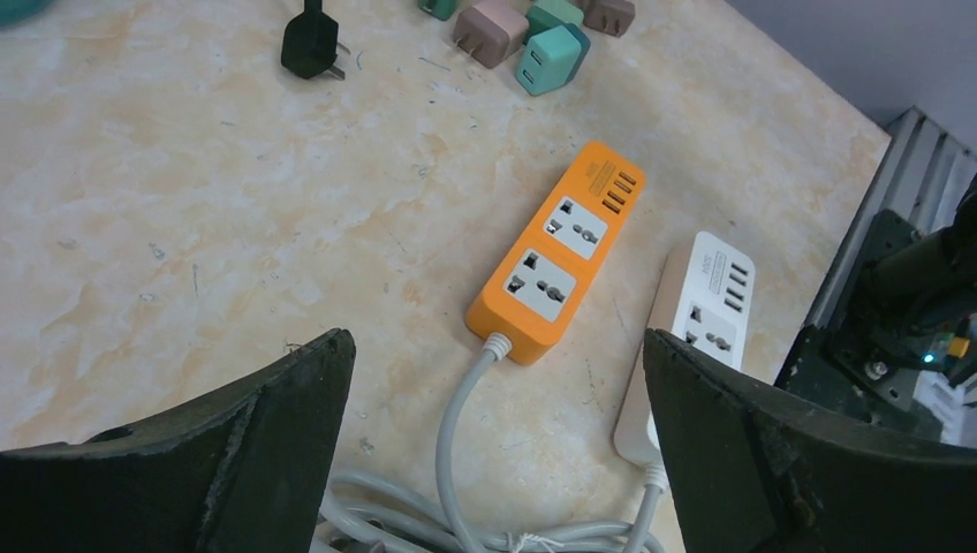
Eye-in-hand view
From the wrist camera's view, which side of the plug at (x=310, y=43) faces away from the gripper: right or left? Answer in JSON.
=> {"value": "left"}
Scanning the photo from the right edge inward, does the orange socket strip at (x=523, y=308) show up earlier than the white plastic power strip at (x=703, y=298)? Answer in JSON.
=> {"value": "no"}
For a person facing the camera, which one is on their left, the plug or the white plastic power strip at (x=703, y=298)? Answer in JSON.
=> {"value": "the white plastic power strip"}
Zoomed in at the top of this image and scrolling down, which of the white plastic power strip at (x=703, y=298) or the plug comes into view first? Answer in JSON.
=> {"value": "the plug"}
